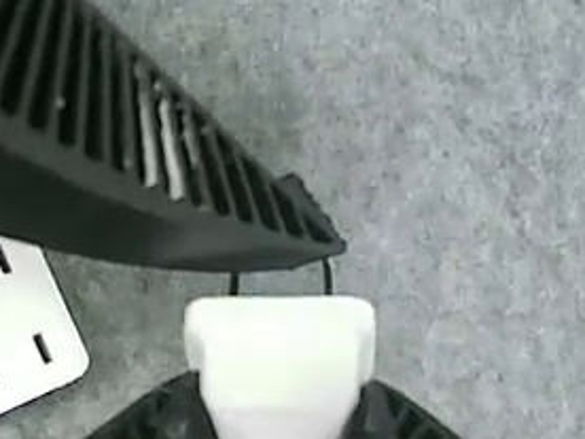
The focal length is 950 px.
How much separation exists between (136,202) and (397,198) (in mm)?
190

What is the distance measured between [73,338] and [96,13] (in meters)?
0.13

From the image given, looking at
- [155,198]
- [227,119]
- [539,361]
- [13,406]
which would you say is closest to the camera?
[155,198]

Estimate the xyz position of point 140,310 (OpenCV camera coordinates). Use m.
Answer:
(-0.039, 0.024, 0.249)

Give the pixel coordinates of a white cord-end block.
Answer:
(280, 350)

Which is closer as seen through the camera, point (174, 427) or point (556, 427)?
point (174, 427)

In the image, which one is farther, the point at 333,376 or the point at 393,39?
the point at 393,39

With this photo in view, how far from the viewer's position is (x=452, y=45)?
299mm

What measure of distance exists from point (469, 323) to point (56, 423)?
0.13 meters

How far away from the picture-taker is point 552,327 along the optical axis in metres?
0.30

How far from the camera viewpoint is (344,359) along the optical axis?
11.3 centimetres

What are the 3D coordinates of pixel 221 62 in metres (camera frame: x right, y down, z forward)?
(-0.019, -0.043, 0.265)

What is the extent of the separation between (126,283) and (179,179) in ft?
0.48

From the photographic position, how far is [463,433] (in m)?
0.28

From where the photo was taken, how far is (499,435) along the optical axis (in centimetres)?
29.0

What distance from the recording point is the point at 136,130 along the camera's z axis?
0.346ft

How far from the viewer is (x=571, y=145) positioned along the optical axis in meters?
0.32

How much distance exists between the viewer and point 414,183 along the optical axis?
28.7cm
